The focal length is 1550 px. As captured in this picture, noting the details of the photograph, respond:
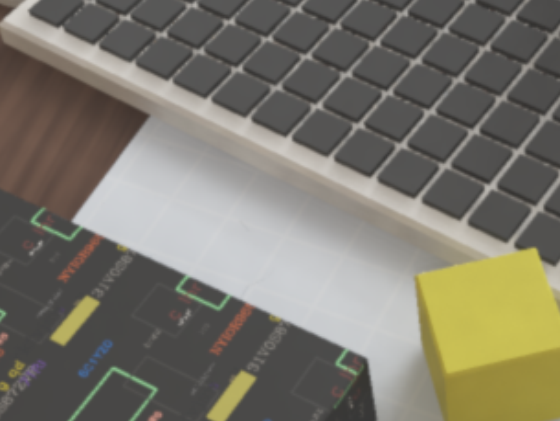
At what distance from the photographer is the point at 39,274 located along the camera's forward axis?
51.4cm

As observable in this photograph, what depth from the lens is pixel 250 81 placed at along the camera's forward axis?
23.08 inches

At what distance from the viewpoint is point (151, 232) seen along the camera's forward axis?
56.8 cm

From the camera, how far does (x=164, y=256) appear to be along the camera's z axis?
560 millimetres

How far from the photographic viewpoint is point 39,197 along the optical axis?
1.923 ft

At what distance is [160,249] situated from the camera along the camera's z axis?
1.846ft
